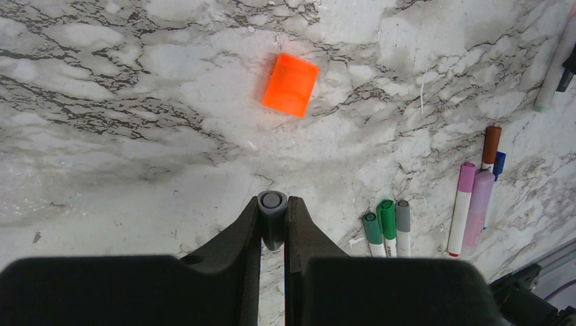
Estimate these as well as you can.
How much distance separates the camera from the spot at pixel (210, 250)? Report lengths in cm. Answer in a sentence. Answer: In this image, the depth of the spot at pixel (210, 250) is roughly 8 centimetres.
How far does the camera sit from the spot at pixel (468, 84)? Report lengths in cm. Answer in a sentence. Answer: The distance from the camera to the spot at pixel (468, 84) comes out to 26 centimetres.
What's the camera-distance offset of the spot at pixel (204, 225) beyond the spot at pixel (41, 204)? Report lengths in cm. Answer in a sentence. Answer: From the viewpoint, the spot at pixel (204, 225) is farther than the spot at pixel (41, 204) by approximately 5 centimetres.
